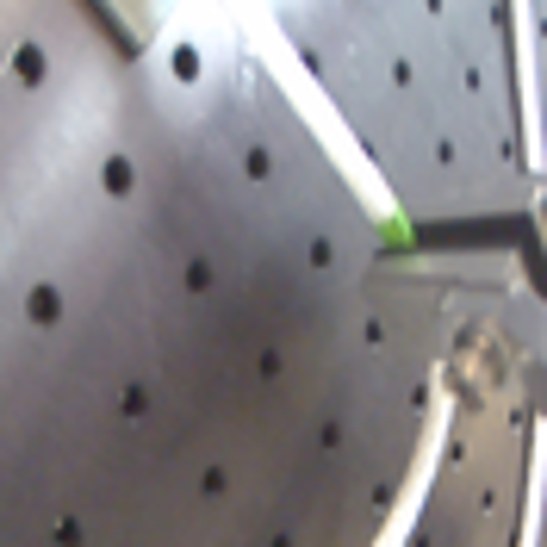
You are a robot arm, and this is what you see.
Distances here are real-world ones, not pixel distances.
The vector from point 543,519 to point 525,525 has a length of 2 centimetres.
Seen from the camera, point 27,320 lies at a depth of 12 centimetres.
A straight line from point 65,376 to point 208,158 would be 5 centimetres long.
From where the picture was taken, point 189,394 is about 14 centimetres away.
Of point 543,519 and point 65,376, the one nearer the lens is point 65,376.
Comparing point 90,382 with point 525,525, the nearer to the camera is point 90,382.
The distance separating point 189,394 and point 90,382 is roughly 2 centimetres.
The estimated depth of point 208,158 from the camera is 14 centimetres.
